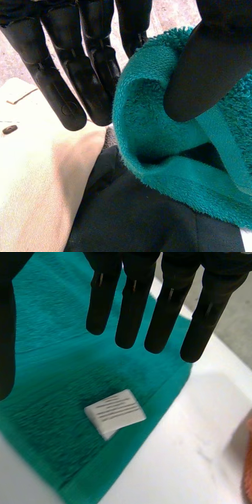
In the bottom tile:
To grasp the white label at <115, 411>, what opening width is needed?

Somewhere near 2.5 centimetres.

